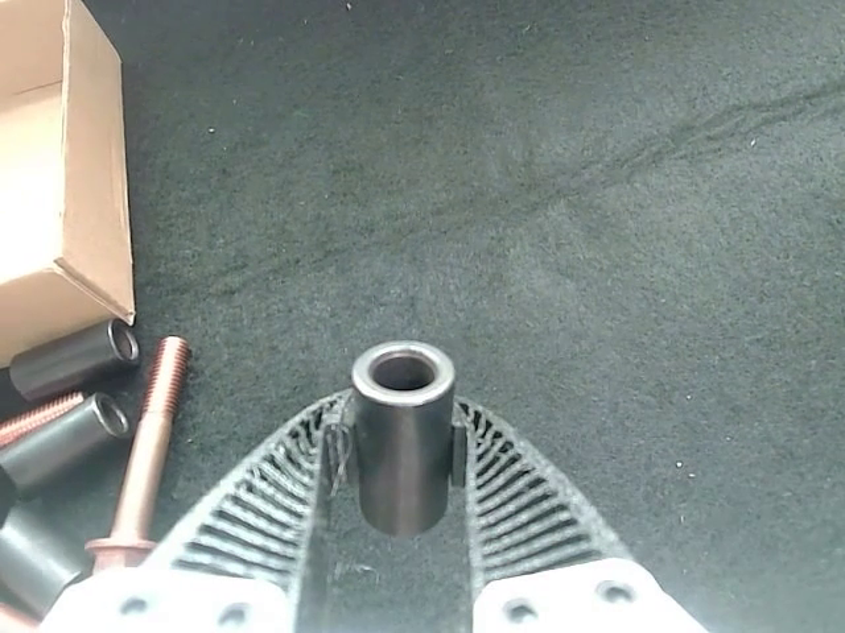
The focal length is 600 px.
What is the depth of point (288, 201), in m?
0.237
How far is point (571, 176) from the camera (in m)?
0.221
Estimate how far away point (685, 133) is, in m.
0.222
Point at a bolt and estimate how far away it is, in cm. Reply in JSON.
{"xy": [124, 547], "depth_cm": 16.9}
